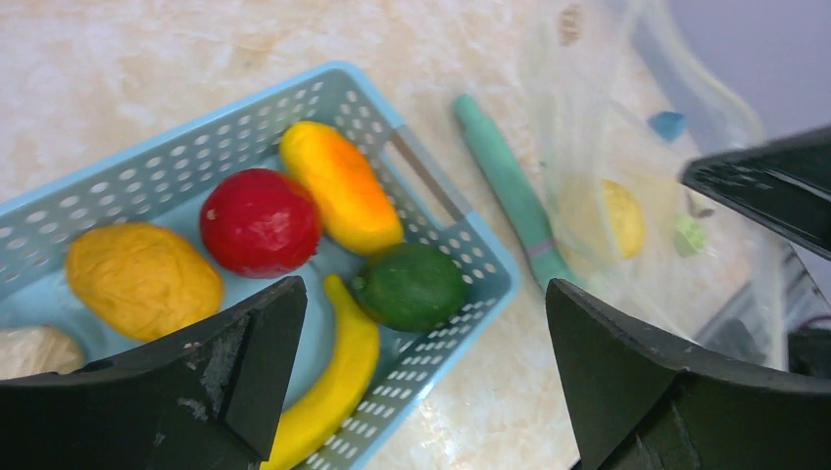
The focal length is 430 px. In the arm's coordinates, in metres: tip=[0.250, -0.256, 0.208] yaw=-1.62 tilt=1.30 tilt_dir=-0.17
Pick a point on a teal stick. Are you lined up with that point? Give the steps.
Teal stick: pixel (486, 142)
Spot straight below the gripper: (319, 353)
Offset right in the image ≈ 0.133 m
Offset up in the image ≈ 0.201 m
Image right, in the arm's axes = (cos(yaw), sin(yaw)) = (cos(-1.62), sin(-1.62)) = (-0.049, -0.999)
Image up, in the arm's axes = (-sin(yaw), cos(yaw)) = (0.999, -0.049)
Move = offset right × image right + offset up × image up = 0.133 × (-0.049, -0.999) + 0.201 × (0.999, -0.049) = (0.194, -0.143) m
Target = tip + move = (0.250, -0.256) + (0.194, -0.143) = (0.444, -0.399) m
Distance to move = √(0.194² + (-0.143)²) = 0.241 m
Lined up (within 0.02 m)? 0.241 ≥ 0.02, so no
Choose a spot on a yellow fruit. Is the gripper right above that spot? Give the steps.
Yellow fruit: pixel (142, 278)
Spot straight below the gripper: (319, 353)
Offset right in the image ≈ -0.110 m
Offset up in the image ≈ 0.027 m
Image right, in the arm's axes = (cos(yaw), sin(yaw)) = (cos(-1.62), sin(-1.62)) = (-0.049, -0.999)
Image up, in the arm's axes = (-sin(yaw), cos(yaw)) = (0.999, -0.049)
Move = offset right × image right + offset up × image up = -0.110 × (-0.049, -0.999) + 0.027 × (0.999, -0.049) = (0.032, 0.109) m
Target = tip + move = (0.250, -0.256) + (0.032, 0.109) = (0.282, -0.147) m
Distance to move = √(0.032² + 0.109²) = 0.114 m
Lined up (within 0.02 m)? 0.114 ≥ 0.02, so no
